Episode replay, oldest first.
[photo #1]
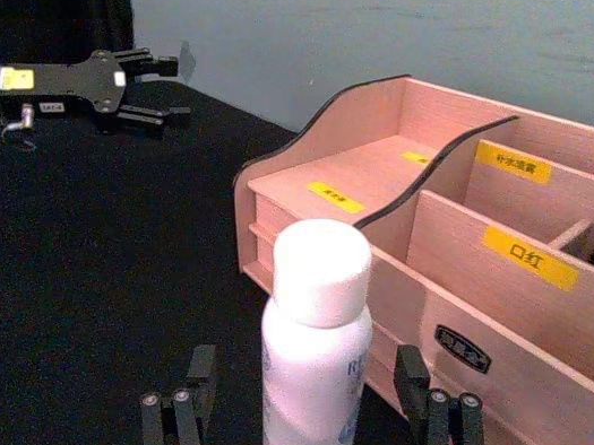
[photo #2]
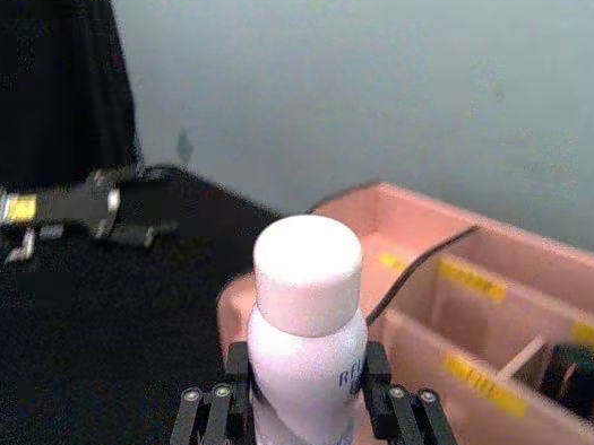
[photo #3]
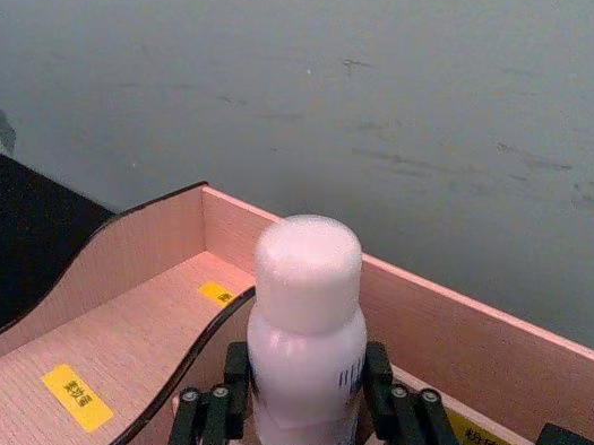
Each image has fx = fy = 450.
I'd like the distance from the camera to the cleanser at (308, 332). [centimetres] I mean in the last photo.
The depth is 13.5 cm.
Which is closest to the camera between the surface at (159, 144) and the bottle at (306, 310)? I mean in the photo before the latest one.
I'd say the bottle at (306, 310).
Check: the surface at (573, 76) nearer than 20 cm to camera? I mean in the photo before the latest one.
No
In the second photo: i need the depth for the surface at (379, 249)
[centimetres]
Close to 42.6 cm.
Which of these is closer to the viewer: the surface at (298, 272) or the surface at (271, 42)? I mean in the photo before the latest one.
the surface at (298, 272)
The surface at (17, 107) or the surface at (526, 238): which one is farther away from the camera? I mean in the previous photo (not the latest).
The surface at (17, 107), by depth.
